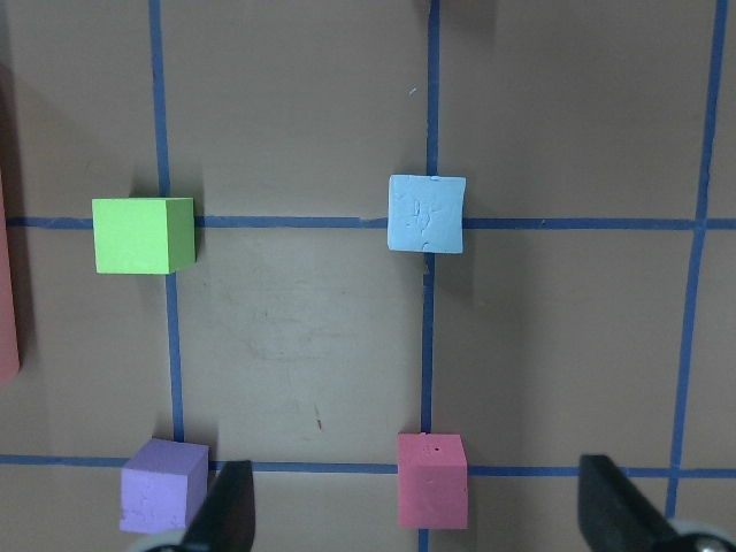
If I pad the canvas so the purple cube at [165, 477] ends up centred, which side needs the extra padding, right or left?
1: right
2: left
2
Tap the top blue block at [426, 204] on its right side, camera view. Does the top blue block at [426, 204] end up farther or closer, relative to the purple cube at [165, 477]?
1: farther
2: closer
2
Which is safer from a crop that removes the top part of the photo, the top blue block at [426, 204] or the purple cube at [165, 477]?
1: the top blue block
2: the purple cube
2
